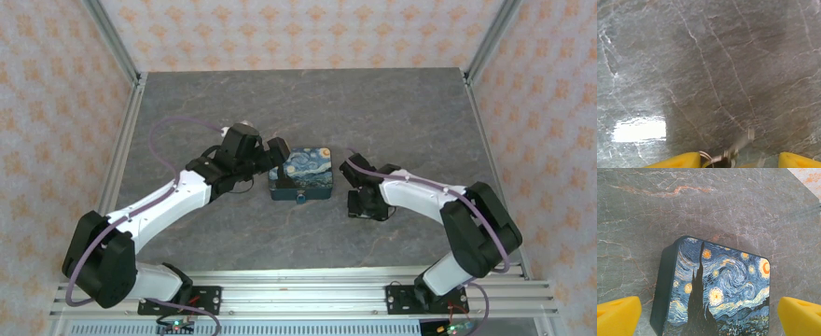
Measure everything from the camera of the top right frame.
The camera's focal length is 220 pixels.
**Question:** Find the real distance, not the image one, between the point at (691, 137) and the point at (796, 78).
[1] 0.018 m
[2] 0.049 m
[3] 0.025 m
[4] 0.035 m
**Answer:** 2

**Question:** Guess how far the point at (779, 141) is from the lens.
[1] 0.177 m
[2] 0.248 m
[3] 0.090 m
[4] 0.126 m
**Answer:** 3

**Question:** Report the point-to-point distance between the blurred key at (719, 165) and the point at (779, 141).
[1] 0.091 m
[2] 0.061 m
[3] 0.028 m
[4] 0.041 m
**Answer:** 3

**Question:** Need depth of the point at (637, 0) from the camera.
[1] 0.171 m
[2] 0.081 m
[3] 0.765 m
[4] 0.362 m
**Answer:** 2

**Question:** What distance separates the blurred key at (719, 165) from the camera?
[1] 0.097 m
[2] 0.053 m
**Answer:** 1

